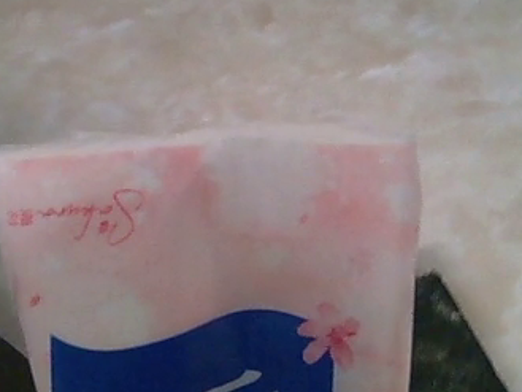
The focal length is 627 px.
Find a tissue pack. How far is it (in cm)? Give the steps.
Pixel: (214, 284)
Endpoints: (27, 348), (409, 348)
Apparent size = 409 - 27 = 382 px
Actual size ~ 4.2 cm
Distance = focal length * actual size / apparent size = 627 * 4.2 / 382 = 6.9 cm
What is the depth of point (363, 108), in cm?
32.6
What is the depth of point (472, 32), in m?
0.325
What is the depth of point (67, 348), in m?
0.066
